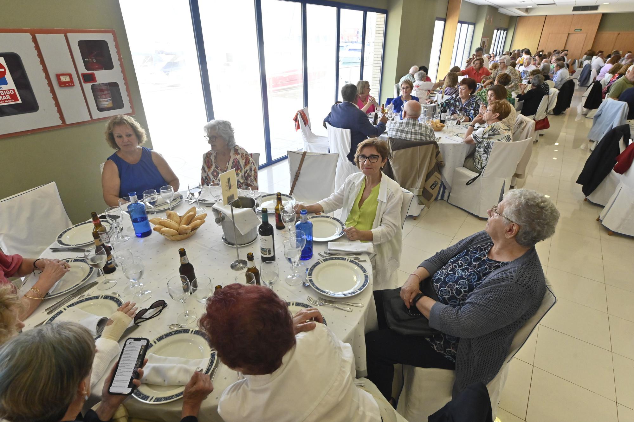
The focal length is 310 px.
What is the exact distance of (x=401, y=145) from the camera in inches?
142

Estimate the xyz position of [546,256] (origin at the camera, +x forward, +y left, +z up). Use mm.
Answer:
(3311, -2415, -484)

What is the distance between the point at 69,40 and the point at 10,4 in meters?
0.40

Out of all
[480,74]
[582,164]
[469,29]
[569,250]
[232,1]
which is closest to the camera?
[569,250]

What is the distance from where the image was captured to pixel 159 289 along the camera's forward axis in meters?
1.53

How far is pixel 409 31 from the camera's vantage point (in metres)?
8.34

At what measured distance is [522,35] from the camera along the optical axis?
19.7 metres

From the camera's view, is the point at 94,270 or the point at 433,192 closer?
the point at 94,270

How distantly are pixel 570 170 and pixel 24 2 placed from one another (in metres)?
7.40

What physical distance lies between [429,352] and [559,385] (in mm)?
1141

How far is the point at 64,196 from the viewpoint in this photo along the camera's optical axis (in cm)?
310

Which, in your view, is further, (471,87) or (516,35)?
(516,35)

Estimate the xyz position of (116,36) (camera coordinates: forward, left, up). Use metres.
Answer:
(3.12, 1.99, 1.74)

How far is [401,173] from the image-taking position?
3742 millimetres

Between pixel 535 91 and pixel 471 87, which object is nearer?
pixel 471 87

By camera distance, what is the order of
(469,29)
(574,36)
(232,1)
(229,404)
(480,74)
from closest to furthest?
(229,404), (232,1), (480,74), (469,29), (574,36)

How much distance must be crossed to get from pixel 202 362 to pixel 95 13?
11.2ft

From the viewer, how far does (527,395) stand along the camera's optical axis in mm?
1998

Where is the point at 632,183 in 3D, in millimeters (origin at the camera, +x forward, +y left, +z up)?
(3309, -3324, 294)

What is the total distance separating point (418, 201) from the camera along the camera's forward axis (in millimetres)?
3945

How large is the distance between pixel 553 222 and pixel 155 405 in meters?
1.81

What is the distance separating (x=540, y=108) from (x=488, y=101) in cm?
333

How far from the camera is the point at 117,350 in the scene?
1.20 meters
